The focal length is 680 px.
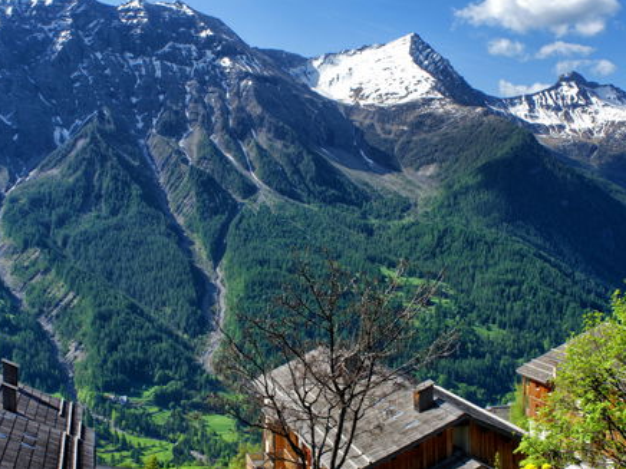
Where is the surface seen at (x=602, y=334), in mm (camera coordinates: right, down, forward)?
(10395, 3646, 24746)

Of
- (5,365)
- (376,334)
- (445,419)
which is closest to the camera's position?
(376,334)

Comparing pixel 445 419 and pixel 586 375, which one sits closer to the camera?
pixel 586 375

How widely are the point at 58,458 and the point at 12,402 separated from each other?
17.7 feet

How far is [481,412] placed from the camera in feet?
111

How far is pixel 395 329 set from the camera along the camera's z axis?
2188cm

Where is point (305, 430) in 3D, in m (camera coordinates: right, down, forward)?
(-0.42, 10.37, 35.53)

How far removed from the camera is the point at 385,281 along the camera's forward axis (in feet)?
81.3

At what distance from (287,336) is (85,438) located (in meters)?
19.1

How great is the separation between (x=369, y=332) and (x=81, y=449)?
19.2 metres

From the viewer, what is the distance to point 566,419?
23615 mm

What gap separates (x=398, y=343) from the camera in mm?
22128

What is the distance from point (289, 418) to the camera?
3118cm

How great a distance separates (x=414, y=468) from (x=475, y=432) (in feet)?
11.5

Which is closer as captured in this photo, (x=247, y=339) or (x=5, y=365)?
(x=247, y=339)

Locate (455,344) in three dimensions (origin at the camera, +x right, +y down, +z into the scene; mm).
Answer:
(4995, 3900, 23945)

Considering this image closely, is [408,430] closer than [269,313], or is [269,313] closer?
[269,313]

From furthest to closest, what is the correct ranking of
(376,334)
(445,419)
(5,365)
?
(5,365) → (445,419) → (376,334)

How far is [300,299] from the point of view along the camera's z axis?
73.5ft

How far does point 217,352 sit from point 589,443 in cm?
1342

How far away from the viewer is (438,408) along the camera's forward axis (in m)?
33.5

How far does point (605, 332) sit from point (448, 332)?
5.83m

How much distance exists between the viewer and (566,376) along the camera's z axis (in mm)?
24044
